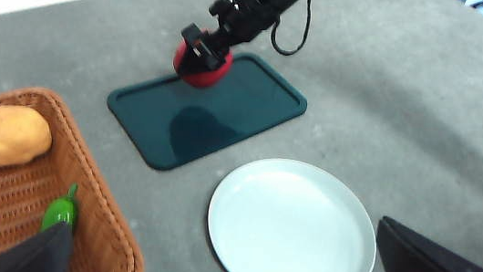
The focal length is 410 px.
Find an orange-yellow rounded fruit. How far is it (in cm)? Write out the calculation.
Location: (1, 136)
Edge pixels: (2, 105), (2, 166)
Apparent span = 166 - 105 = 61 px
Actual span: about 6.6 cm
Distance from the camera = focal length * actual span / apparent span = 410 * 6.6 / 61 = 44.4 cm
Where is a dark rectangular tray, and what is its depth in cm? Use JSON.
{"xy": [205, 107], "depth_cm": 60.6}
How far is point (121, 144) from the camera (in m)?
0.54
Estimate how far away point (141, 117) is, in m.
0.57
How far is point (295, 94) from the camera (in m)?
0.65
